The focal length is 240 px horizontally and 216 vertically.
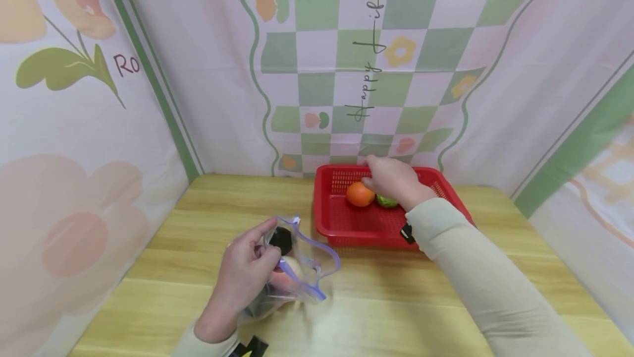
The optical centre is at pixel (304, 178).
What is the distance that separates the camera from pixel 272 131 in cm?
67.2

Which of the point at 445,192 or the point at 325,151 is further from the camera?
the point at 325,151

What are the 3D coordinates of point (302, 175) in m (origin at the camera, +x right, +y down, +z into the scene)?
(-0.008, -0.012, 0.804)

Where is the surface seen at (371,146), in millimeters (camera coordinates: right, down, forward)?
(193, -102, 685)

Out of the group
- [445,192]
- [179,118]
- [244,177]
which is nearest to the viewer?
[445,192]

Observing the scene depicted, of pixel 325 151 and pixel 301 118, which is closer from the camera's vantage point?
pixel 301 118

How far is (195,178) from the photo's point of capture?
2.649ft

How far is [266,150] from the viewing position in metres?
0.738

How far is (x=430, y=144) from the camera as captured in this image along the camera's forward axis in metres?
0.670

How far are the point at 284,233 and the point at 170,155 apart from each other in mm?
405

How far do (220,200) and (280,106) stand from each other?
1.194 ft

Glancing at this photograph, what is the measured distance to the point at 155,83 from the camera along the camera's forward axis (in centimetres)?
58.9

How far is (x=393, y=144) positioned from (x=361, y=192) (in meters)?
0.175

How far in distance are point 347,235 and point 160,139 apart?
522 mm

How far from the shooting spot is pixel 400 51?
479 millimetres

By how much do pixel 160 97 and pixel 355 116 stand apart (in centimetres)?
49.8

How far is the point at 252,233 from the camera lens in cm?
35.5

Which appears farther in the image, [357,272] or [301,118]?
[301,118]

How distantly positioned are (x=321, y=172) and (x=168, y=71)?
47.0 cm

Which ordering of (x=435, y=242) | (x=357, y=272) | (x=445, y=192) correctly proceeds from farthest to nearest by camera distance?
(x=445, y=192) → (x=357, y=272) → (x=435, y=242)

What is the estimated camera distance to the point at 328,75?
539 millimetres

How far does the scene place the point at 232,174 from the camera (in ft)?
2.719

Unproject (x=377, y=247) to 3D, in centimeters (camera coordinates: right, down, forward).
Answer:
(17.7, 18.8, 57.8)
